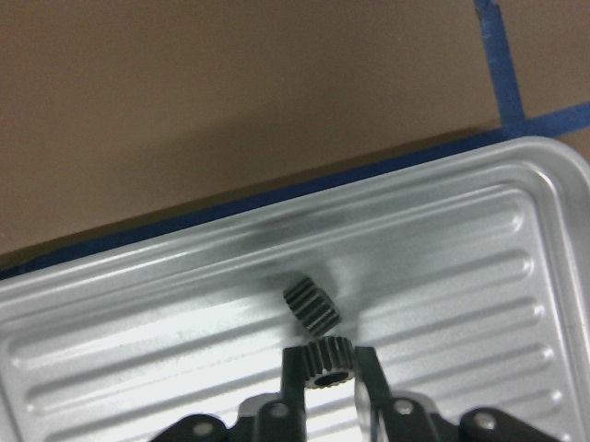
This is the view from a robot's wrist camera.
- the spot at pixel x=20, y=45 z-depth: 16 cm.
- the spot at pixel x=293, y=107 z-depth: 17 cm.
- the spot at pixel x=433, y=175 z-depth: 17 cm.
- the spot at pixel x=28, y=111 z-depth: 16 cm.
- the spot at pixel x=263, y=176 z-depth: 17 cm.
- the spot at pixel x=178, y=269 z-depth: 17 cm.
